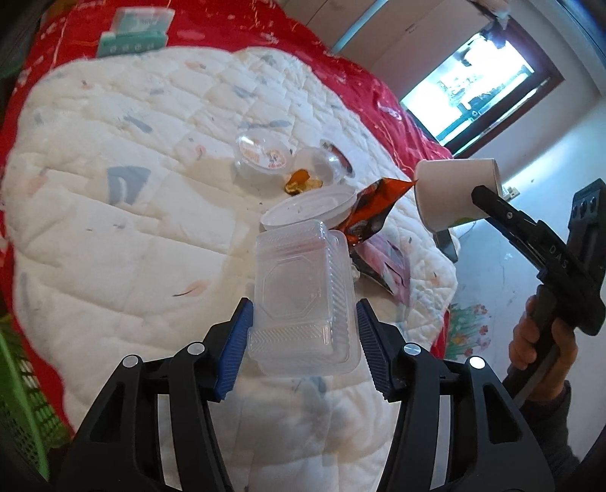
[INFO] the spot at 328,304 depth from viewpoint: 4.1 inches.
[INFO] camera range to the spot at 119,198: 5.5 inches.
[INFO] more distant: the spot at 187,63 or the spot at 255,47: The spot at 255,47.
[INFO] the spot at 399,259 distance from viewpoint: 10.9 inches.
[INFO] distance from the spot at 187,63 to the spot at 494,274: 51.8 inches.
